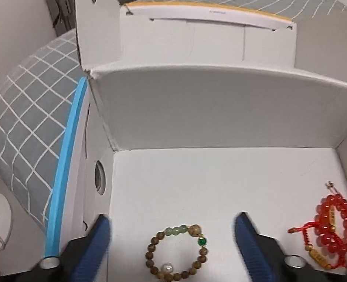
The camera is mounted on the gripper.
Q: is the spot at 110,204 further away than 350 mm from cam
A: Nope.
Q: Find the distance between the open white cardboard box @ 229,113 and the camera. In mm, please. A rough figure will do.
A: 229 mm.
Q: Tell me which of the spot at 317,67 and the spot at 309,157 sits nearer to the lens.
A: The spot at 309,157.
Q: depth from camera for the spot at 183,3
In mm, please. A rough figure will do.
A: 361 mm.
